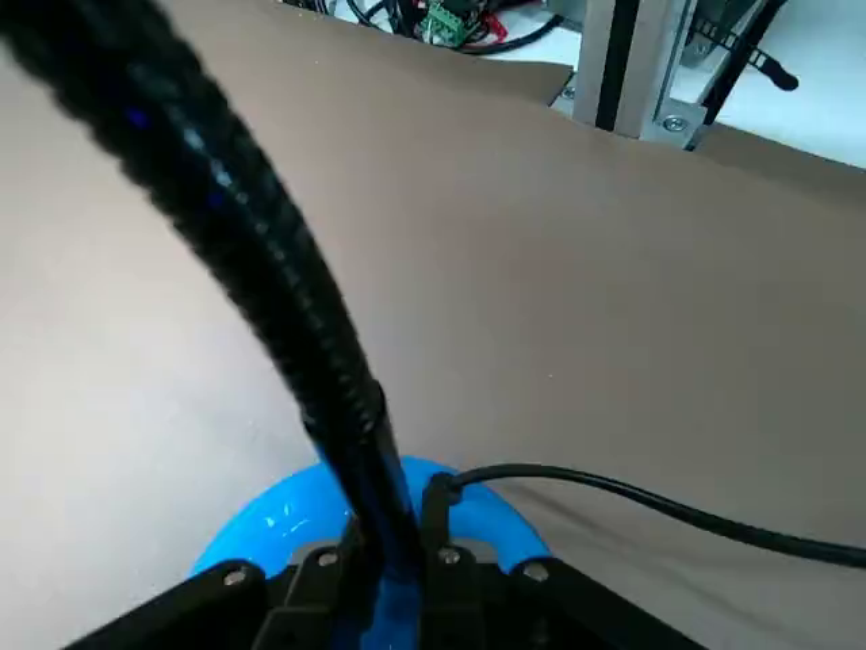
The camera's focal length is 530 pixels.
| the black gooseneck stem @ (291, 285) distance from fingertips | 0.118 m. |
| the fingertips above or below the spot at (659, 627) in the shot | Above. |
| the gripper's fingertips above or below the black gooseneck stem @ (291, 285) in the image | Below. |
